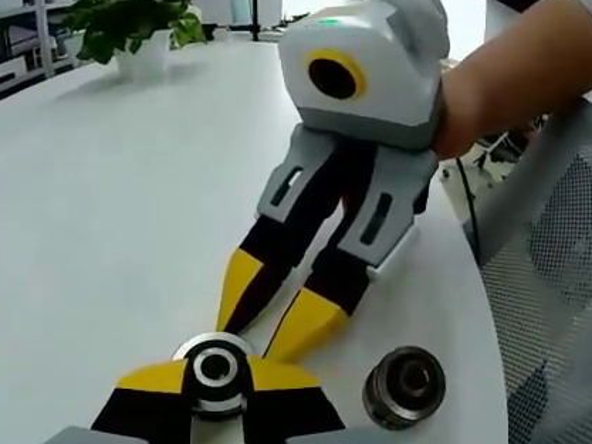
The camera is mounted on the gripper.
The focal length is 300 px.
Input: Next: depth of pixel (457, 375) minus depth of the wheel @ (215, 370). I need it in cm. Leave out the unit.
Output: 2.3
